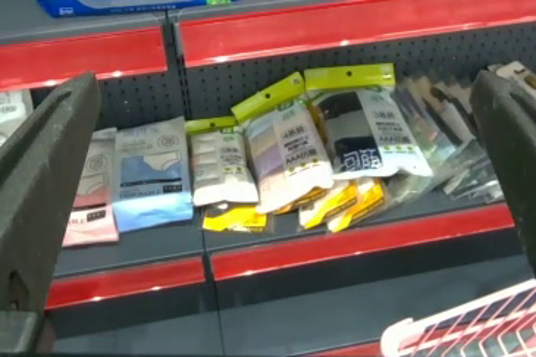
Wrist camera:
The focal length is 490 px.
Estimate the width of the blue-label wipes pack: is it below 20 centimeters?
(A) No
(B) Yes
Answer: B
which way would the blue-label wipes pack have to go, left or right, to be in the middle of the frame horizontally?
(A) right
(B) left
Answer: A
